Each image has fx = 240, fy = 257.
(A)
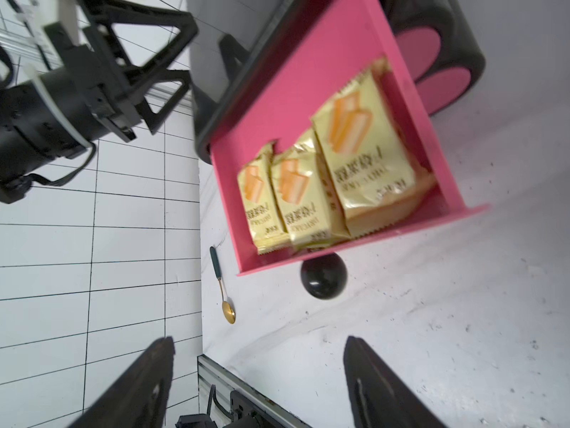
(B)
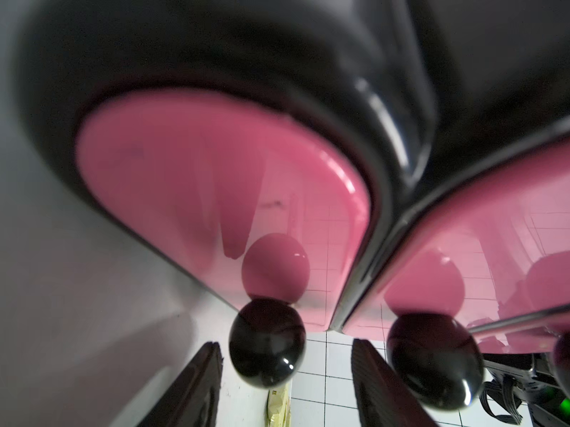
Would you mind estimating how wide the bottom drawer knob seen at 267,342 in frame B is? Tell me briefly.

I'd put it at 2.8 cm.

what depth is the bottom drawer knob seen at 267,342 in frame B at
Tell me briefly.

I'd say 8.3 cm.

